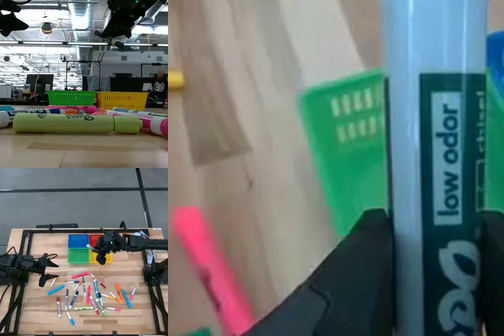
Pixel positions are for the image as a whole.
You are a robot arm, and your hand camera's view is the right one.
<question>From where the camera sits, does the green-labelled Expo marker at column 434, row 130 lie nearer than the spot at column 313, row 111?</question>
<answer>yes</answer>
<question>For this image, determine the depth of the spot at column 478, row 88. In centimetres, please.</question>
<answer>Depth: 9.0 cm.</answer>
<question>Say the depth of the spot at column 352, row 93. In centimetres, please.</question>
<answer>Roughly 34.4 cm from the viewpoint.</answer>
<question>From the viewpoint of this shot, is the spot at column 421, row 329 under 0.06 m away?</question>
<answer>no</answer>
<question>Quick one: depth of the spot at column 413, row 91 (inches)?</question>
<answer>Roughly 3.5 in from the viewpoint.</answer>
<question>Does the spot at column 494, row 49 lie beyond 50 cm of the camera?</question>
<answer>no</answer>
